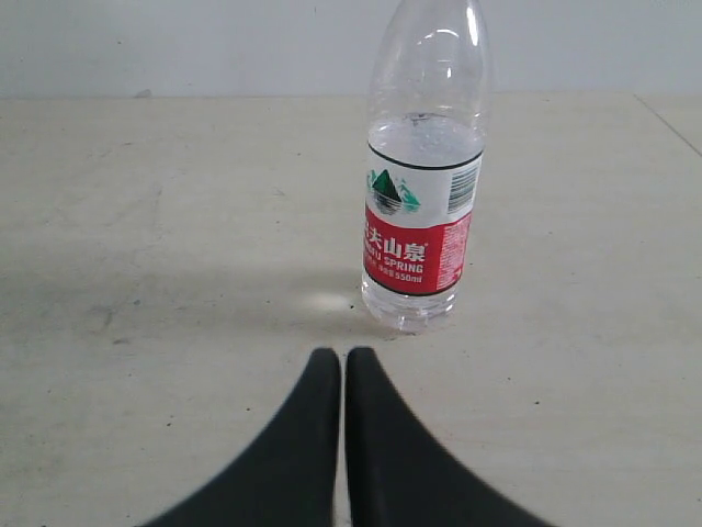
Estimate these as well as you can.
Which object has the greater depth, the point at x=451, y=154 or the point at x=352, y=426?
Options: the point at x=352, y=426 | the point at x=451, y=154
the point at x=451, y=154
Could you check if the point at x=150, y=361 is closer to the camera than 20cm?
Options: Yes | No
No
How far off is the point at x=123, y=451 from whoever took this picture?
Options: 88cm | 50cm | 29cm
29cm
